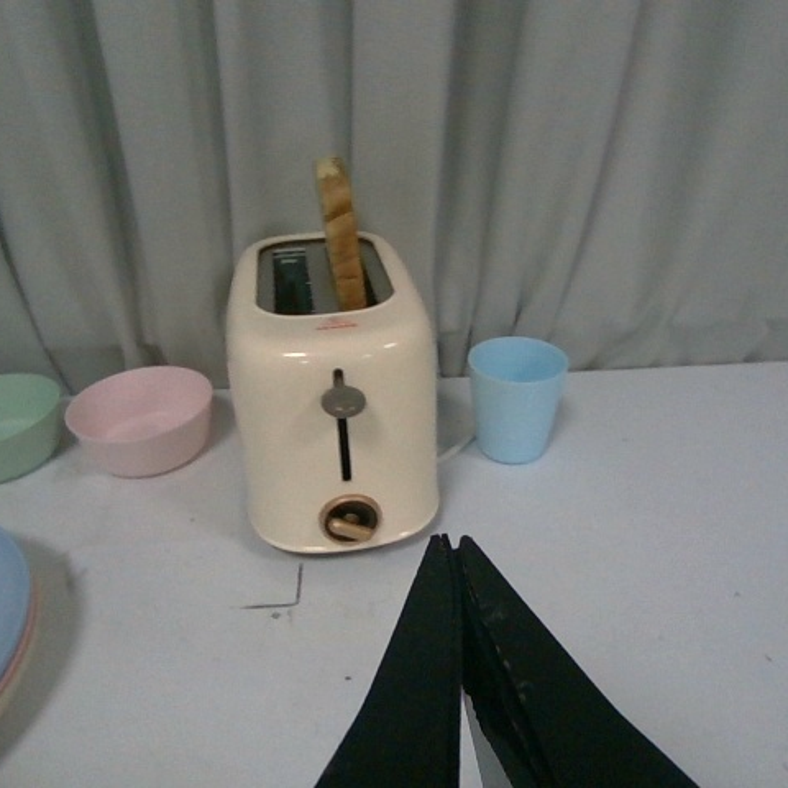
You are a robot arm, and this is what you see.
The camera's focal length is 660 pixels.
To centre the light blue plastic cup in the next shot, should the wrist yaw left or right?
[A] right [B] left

A

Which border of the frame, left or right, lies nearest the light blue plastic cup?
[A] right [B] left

A

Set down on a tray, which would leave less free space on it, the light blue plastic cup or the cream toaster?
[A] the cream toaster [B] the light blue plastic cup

A

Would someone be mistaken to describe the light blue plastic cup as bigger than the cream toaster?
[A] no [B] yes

B

